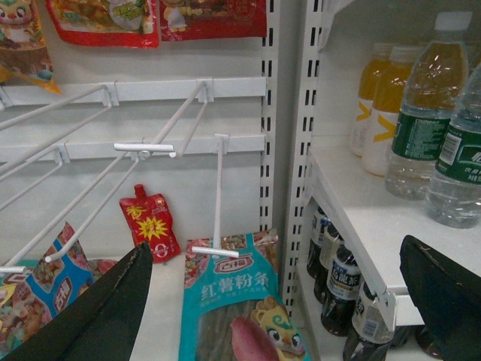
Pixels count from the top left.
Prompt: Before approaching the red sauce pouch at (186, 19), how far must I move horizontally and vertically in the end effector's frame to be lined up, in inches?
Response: 3.6 in left, then 2.4 in up

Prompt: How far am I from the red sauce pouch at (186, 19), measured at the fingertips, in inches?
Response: around 16.3 in

